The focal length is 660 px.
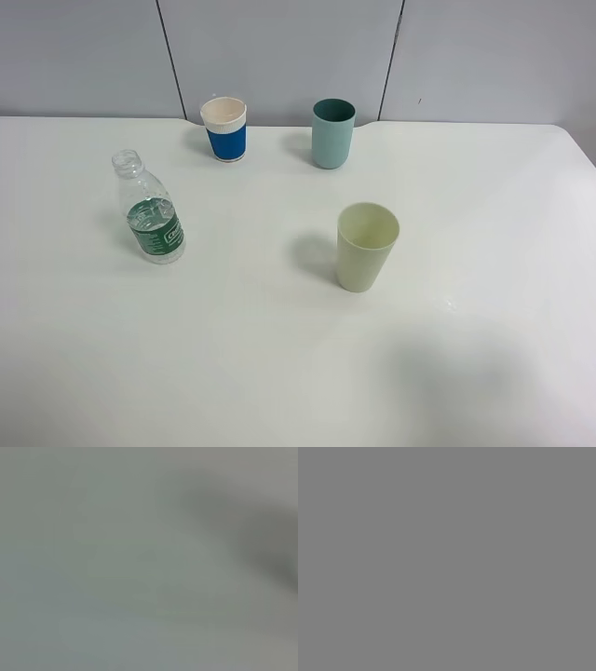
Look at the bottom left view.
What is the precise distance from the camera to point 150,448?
45.4 cm

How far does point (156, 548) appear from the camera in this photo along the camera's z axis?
0.399m

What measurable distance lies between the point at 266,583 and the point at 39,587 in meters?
0.131

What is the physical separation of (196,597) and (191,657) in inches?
1.59

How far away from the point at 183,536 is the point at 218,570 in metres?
0.032

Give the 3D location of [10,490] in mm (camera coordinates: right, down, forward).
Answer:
(-88, -44, 416)

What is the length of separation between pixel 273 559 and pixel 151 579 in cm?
7.6

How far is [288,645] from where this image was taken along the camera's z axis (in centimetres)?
36.6

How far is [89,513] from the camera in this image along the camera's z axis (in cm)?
41.1

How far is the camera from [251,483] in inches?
17.35

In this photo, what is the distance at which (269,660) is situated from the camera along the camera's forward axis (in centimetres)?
35.8

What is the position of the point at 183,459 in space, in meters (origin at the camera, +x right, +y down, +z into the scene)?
(0.023, -0.066, 0.450)

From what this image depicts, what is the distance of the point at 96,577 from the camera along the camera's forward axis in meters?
0.379

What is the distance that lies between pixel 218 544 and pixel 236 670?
87mm

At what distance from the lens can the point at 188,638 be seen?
360mm

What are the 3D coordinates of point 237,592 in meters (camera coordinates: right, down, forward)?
(0.050, 0.019, 0.384)

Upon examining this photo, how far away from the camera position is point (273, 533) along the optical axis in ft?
1.362

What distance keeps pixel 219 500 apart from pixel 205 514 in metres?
0.016
